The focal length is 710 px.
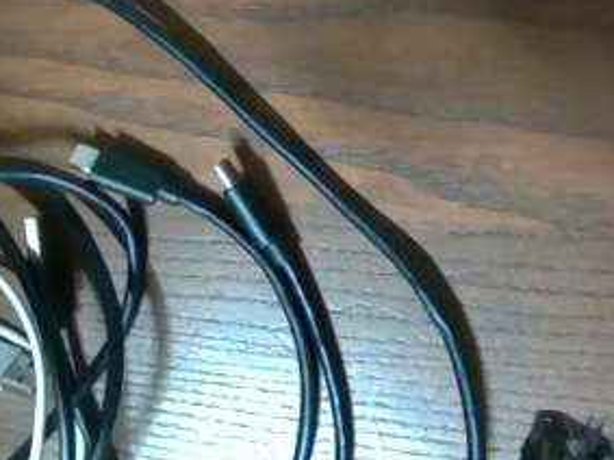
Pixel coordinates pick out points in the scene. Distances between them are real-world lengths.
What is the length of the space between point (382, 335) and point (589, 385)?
0.166 feet

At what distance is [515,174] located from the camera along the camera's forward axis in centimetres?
18.3

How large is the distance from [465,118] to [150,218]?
0.089 m

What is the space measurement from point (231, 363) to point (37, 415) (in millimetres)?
64

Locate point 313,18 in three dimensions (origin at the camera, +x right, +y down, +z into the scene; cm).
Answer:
(0.1, -5.5, 18.6)

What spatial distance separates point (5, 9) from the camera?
201 mm

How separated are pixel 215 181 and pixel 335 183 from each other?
3.3cm

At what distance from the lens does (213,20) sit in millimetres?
191

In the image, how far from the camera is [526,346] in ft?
0.613

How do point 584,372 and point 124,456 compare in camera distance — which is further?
point 124,456

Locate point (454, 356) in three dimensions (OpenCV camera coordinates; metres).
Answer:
(0.037, 0.032, 0.187)

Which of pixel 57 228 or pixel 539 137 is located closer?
pixel 539 137

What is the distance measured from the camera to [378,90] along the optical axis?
0.186 metres

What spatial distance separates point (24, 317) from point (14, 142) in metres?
0.054

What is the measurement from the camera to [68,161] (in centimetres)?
20.3

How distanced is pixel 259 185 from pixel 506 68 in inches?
2.67

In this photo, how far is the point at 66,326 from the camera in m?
0.209

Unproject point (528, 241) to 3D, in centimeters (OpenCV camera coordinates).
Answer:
(5.3, 0.3, 18.4)

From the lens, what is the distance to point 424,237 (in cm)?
18.8

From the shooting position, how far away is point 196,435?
205mm
